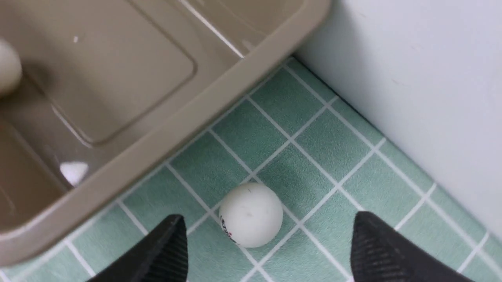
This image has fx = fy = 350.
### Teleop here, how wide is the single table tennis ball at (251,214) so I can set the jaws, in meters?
0.037

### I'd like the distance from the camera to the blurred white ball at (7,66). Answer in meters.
0.244

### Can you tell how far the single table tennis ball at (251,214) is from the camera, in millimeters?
207

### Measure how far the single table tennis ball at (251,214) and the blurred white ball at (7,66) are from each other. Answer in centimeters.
19.6

